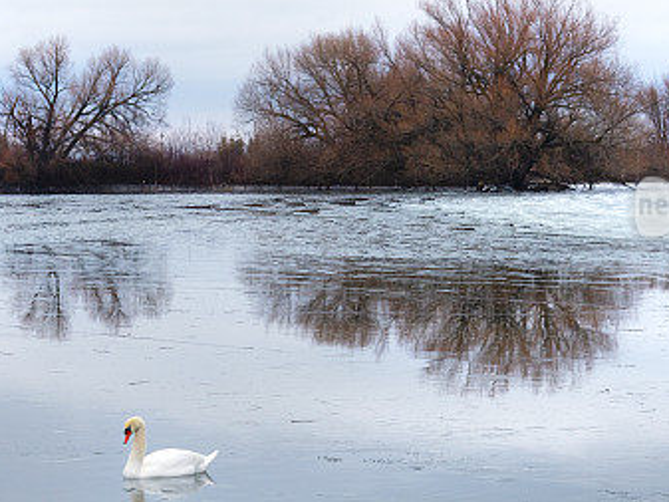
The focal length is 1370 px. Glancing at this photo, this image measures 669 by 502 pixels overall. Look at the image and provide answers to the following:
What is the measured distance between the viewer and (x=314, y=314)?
46.5 feet

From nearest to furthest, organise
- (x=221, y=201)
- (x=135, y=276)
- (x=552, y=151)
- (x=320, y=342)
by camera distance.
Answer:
(x=320, y=342) → (x=135, y=276) → (x=221, y=201) → (x=552, y=151)

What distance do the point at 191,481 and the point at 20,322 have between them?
6801mm

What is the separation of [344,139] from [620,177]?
39.5 feet

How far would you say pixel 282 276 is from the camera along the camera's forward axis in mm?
18414

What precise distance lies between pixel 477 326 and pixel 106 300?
4.53 m

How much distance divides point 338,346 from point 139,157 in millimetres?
53765

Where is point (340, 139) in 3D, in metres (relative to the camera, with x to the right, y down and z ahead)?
(0.26, -4.95, 61.03)

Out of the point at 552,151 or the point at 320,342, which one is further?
the point at 552,151

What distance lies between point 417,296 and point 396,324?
2654 millimetres

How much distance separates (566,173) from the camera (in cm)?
5556

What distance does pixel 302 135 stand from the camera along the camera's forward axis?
2461 inches

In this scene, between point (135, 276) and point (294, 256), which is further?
point (294, 256)

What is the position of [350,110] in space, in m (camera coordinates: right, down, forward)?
(0.71, -6.28, 61.06)

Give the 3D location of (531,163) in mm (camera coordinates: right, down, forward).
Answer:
(7893, -3518, 55462)

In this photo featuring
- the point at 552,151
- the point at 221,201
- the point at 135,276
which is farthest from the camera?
the point at 552,151

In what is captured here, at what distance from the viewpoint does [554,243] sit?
25.8m

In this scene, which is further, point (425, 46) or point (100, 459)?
point (425, 46)

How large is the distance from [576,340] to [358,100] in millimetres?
49259

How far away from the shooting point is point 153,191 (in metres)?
59.2

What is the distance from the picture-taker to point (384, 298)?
1571 cm

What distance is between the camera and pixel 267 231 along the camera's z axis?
29.3 meters

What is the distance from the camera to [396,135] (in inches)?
2320
